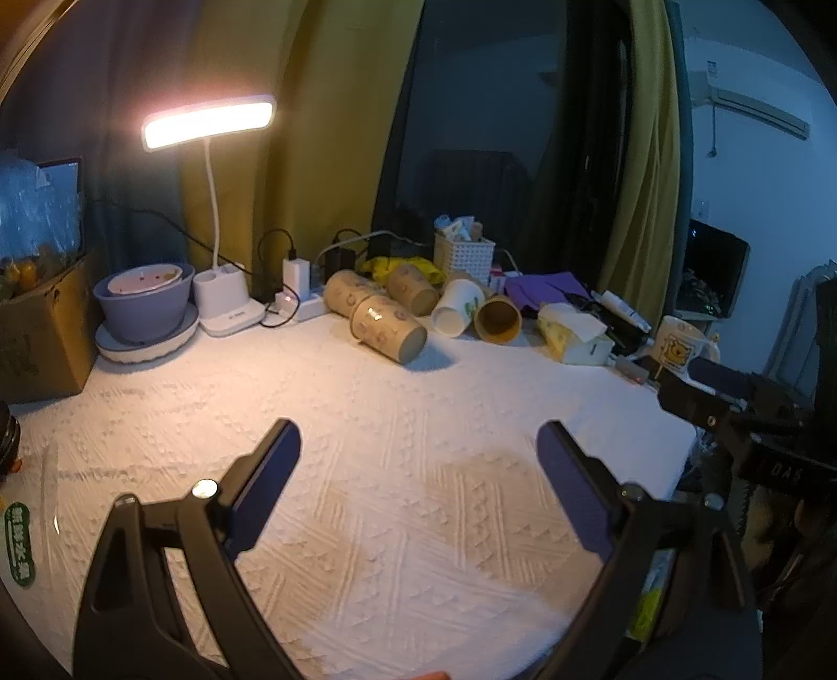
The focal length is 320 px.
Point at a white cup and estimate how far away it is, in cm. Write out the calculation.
Location: (454, 313)
Edge pixels: (441, 297), (473, 317)
Span in pixels = sqrt((473 - 441)**2 + (317 - 297)**2) = 38 px
Real span ~ 5.5 cm
Depth = focal length * real span / span in pixels = 320 * 5.5 / 38 = 46.3 cm
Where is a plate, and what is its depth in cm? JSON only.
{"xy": [161, 274], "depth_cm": 35.7}
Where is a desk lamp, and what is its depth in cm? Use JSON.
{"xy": [228, 310], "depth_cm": 43.5}
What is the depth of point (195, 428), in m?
0.243
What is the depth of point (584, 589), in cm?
15.4
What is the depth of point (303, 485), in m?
0.223
